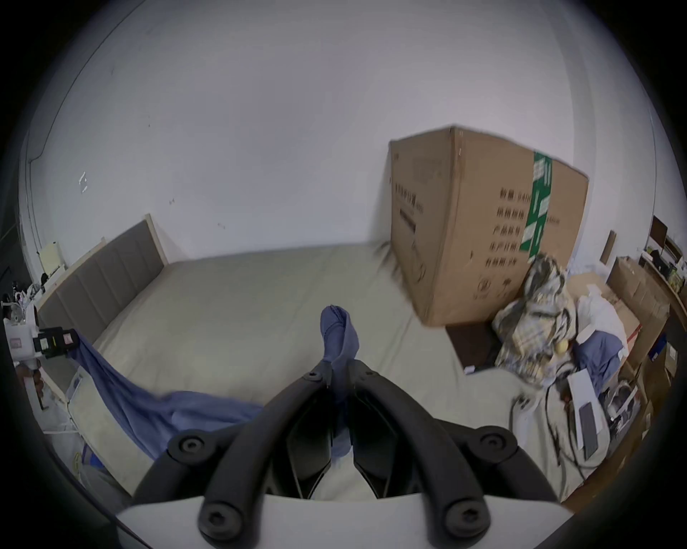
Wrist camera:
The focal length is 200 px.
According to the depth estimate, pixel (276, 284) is 30.3 in from the camera.
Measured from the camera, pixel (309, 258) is 36.7 in away.
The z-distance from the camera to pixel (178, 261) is 43.6 in.
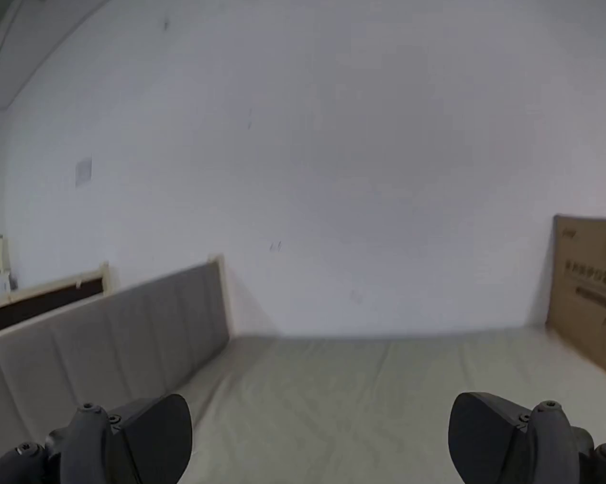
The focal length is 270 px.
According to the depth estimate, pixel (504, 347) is 30.6 in from the camera.
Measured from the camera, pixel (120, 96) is 52.9 in away.
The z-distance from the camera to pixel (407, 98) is 38.2 in.
